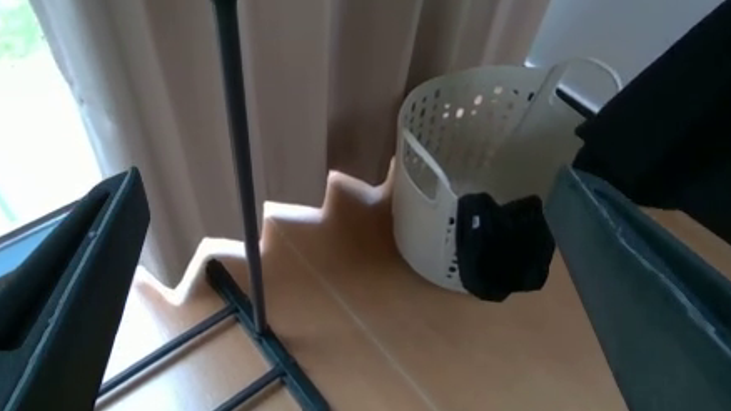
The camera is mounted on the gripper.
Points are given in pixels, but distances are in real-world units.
the point at (70, 159) to the point at (186, 236) dist	32.9cm
depth to the point at (261, 309)	99.0cm
sensor-to-point at (279, 157) distance	110.9cm
distance camera to the point at (70, 159)	112.5cm
the point at (211, 162) → the point at (261, 309) length	28.6cm
